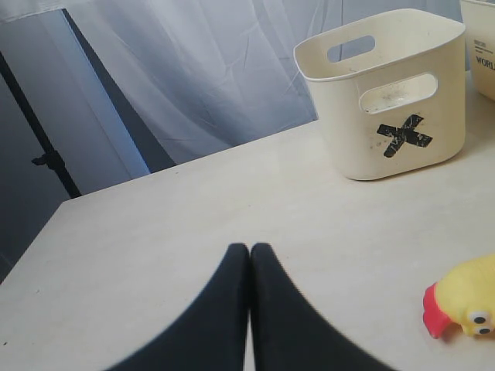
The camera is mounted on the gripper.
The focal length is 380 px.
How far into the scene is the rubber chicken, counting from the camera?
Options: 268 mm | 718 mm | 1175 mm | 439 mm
268 mm
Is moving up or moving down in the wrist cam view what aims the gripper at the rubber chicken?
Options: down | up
down
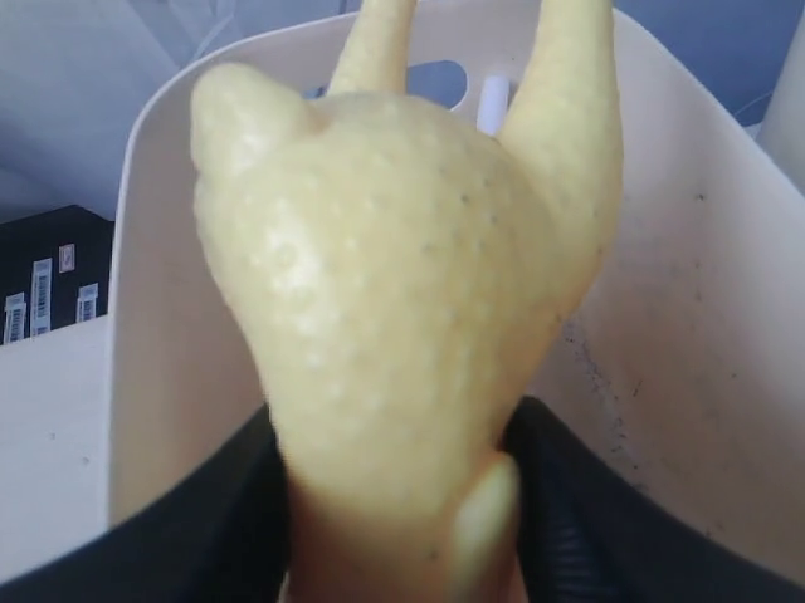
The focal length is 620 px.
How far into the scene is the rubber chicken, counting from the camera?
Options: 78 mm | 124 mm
78 mm
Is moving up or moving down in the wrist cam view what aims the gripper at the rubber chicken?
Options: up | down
up
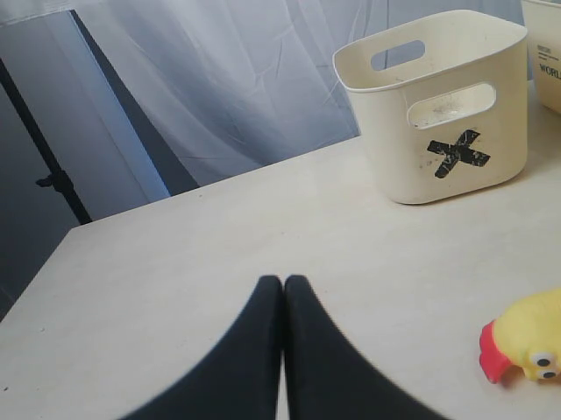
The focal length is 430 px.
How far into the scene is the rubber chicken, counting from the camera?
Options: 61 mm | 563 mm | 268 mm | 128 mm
268 mm
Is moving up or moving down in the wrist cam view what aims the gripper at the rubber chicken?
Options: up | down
down
